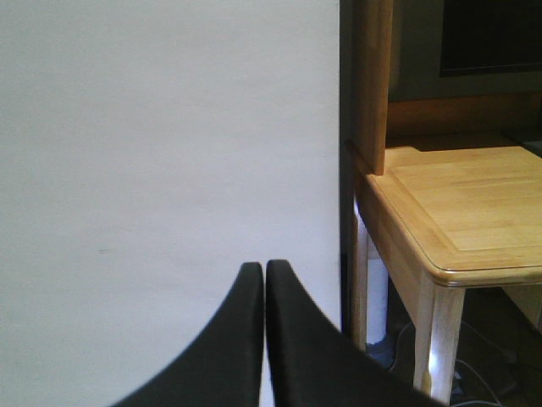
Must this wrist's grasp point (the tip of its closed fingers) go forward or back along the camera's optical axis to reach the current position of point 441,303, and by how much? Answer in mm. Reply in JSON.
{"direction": "forward", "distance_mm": 392}

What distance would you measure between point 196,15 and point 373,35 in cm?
30.4

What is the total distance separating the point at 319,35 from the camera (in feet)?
2.212

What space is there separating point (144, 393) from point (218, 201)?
28.70 inches

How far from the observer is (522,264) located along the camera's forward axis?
491 millimetres

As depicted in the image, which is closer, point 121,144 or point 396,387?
point 396,387

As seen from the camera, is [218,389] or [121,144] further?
[121,144]

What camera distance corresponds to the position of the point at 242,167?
0.763 meters

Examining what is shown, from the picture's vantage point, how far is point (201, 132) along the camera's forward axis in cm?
73.7

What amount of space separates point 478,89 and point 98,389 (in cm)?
109.3

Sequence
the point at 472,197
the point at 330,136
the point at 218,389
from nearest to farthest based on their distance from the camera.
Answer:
the point at 218,389
the point at 472,197
the point at 330,136

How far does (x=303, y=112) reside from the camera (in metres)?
0.722

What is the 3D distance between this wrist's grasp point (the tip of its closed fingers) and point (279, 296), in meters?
0.025

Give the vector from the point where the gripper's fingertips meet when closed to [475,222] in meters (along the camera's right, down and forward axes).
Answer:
(0.291, 0.021, 0.461)

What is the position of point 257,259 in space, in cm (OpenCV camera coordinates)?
(-0.9, 14.7, 83.6)

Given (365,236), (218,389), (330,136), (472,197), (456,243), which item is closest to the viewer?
(218,389)

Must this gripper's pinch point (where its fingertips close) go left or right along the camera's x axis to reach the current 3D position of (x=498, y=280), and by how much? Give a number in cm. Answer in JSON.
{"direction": "right", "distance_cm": 26.9}

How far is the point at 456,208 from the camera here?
0.621m

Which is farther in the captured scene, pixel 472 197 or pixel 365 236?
pixel 365 236

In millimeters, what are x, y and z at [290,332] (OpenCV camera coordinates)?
(5, 28, 81)

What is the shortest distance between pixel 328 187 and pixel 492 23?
0.432m

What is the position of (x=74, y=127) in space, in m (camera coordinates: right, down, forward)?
(-0.322, -0.099, 0.728)

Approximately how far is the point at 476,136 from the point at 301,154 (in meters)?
0.434

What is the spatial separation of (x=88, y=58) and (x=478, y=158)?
2.335ft

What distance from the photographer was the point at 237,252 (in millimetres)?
830

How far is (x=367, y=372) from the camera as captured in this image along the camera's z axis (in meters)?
0.067

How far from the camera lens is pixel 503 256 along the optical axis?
507 mm
